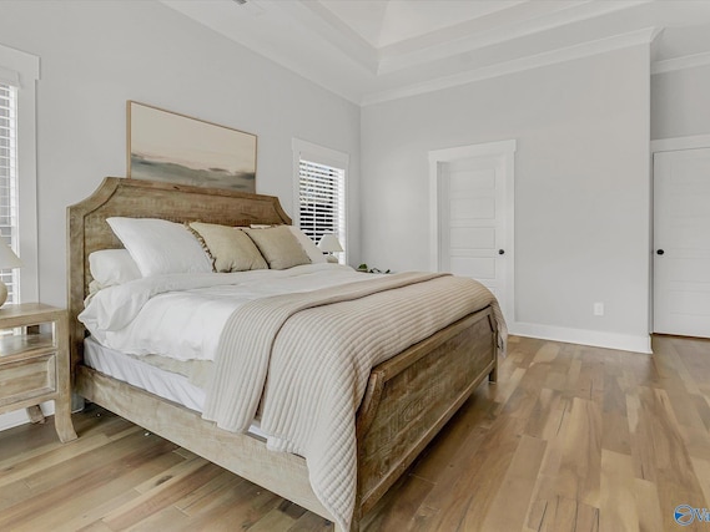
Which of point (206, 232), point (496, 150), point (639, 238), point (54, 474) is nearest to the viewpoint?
point (54, 474)

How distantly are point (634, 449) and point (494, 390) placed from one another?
0.88 m

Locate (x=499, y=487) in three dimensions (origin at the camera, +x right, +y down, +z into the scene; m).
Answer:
(0.61, 0.93, 1.69)

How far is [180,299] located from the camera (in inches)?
71.4

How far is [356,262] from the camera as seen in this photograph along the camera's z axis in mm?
5301

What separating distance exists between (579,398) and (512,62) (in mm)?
3347

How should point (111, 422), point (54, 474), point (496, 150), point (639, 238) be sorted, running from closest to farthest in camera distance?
point (54, 474) < point (111, 422) < point (639, 238) < point (496, 150)

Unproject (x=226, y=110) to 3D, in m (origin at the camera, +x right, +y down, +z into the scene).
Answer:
(-1.11, -1.35, 3.47)

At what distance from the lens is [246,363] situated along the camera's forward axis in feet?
4.57

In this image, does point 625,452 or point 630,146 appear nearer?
point 625,452

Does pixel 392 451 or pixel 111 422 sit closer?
pixel 392 451

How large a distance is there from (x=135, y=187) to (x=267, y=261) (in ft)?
3.36

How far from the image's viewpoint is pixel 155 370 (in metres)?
1.85

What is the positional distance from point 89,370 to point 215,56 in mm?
2609

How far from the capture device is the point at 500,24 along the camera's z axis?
3665 mm

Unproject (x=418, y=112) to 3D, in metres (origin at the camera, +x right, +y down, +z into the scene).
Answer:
(0.77, -1.85, 4.86)

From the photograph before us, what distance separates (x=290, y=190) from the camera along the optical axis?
4168 mm

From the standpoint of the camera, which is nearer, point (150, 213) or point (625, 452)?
point (625, 452)

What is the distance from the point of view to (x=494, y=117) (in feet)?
14.3

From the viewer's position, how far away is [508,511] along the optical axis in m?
1.54

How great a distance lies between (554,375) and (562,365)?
300mm

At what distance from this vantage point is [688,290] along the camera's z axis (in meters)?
4.20

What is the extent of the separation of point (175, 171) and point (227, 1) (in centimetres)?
134
